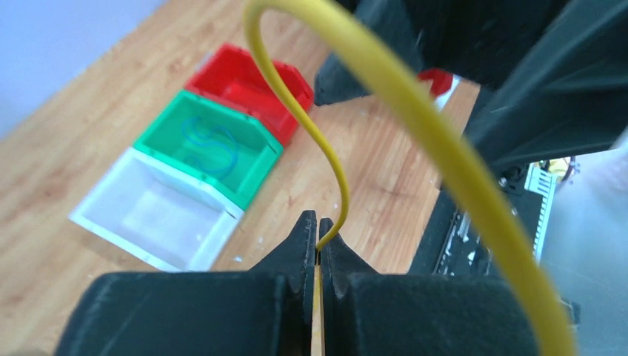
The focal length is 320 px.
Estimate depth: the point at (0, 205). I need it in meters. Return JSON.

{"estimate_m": 0.493}

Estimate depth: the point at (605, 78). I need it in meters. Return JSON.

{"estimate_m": 0.092}

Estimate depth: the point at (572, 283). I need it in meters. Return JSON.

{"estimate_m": 0.454}

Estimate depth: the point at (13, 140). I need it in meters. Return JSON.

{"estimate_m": 0.545}

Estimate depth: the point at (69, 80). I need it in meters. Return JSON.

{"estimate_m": 0.607}

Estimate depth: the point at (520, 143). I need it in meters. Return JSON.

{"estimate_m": 0.097}

